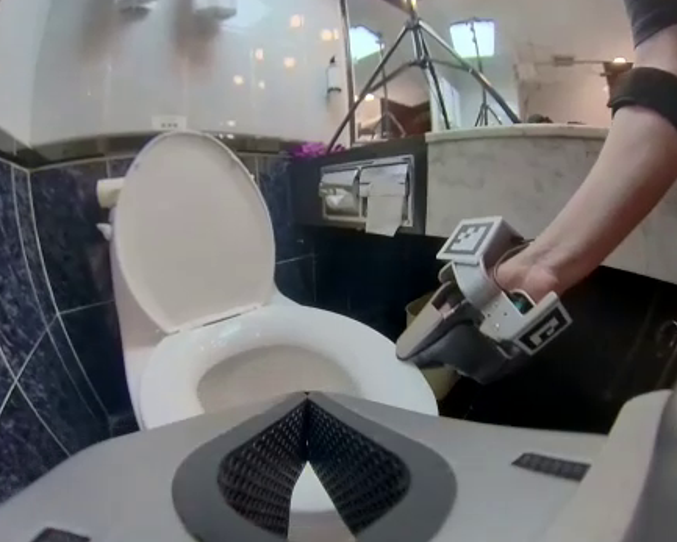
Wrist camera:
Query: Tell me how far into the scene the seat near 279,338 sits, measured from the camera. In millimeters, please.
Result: 458
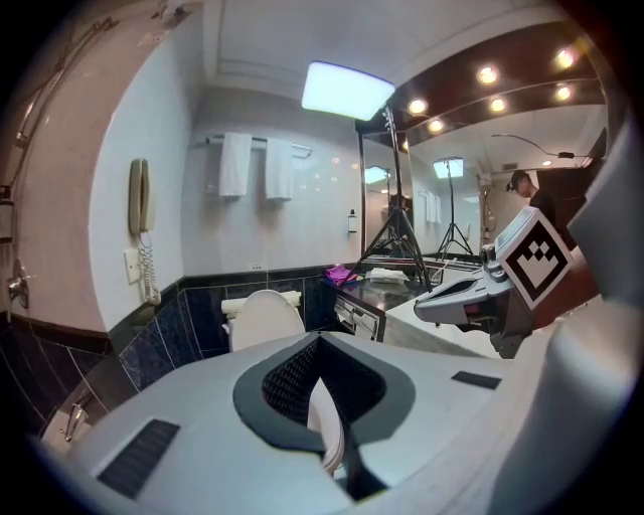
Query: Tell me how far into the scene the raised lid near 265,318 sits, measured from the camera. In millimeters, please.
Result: 667
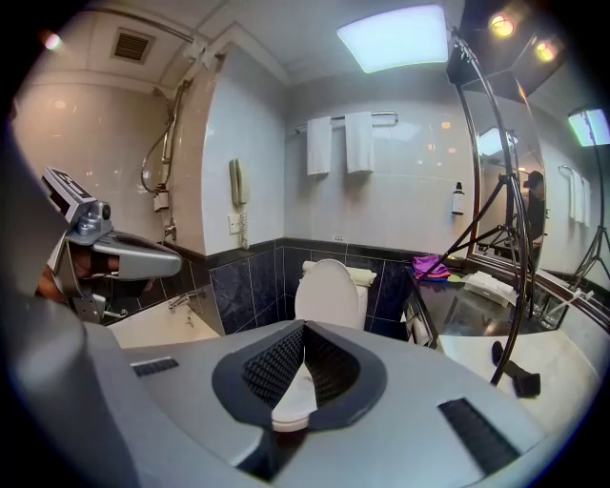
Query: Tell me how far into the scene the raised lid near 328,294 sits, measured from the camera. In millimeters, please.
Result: 731
